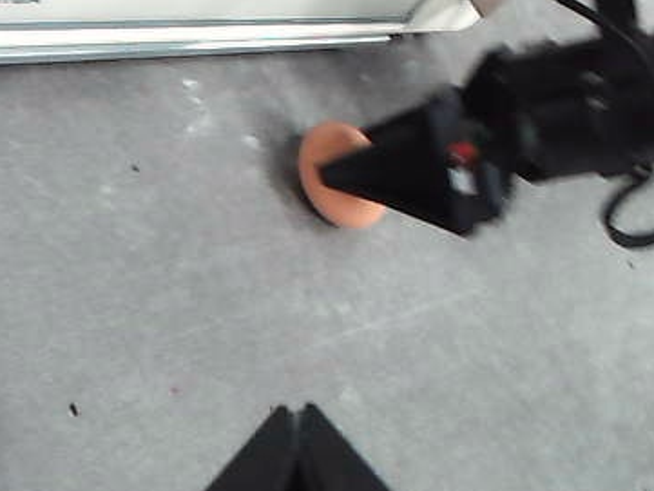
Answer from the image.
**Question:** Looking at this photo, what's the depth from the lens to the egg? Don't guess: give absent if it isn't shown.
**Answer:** 42 centimetres

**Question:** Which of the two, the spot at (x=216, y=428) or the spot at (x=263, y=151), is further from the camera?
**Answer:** The spot at (x=263, y=151)

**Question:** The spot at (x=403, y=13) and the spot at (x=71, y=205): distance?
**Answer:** 24 centimetres

